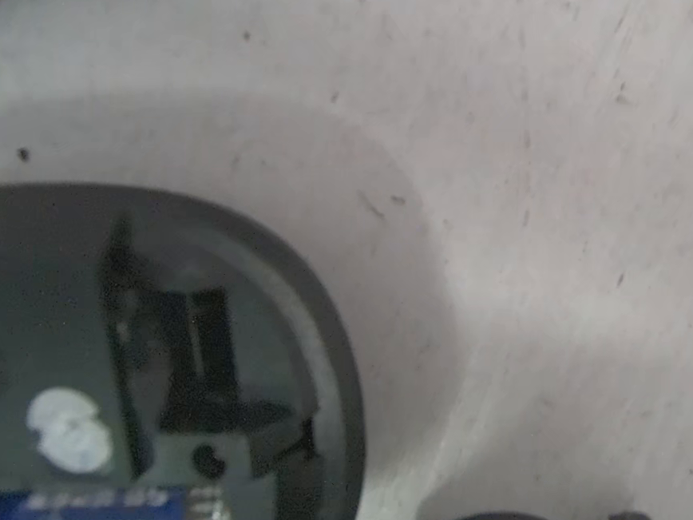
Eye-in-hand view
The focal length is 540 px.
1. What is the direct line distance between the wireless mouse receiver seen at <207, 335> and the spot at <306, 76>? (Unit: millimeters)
Around 40 mm.
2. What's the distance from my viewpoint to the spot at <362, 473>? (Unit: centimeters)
Around 8.4 cm.
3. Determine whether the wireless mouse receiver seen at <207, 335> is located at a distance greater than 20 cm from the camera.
No.
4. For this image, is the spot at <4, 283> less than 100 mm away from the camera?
Yes.
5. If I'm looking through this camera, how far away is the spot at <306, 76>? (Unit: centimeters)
Around 8.8 cm.
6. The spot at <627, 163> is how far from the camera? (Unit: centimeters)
Around 8.1 cm.
